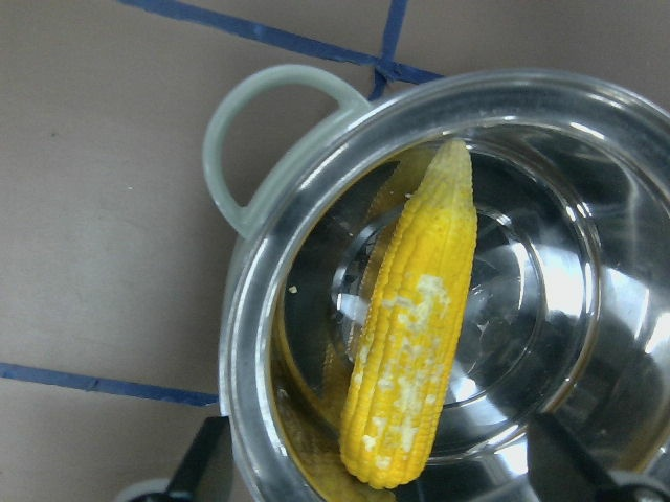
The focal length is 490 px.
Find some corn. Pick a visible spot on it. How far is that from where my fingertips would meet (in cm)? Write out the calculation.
Where the fingertips would meet: at (375, 426), depth ≈ 16.0 cm
Corn: at (408, 342), depth ≈ 23.4 cm
Ahead = object depth - fingertip depth = 23.4 - 16.0 = 7.4 cm
Right of the fingertips ≈ 2.2 cm
Down from the fingertips ≈ -1.4 cm
Straight-line distance = sqrt(ahead^2 + right^2 + down^2) = sqrt(7.4^2 + 2.2^2 + (-1.4)^2) = 7.8 cm
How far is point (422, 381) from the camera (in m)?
0.24
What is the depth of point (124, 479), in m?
0.33
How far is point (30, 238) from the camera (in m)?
0.30
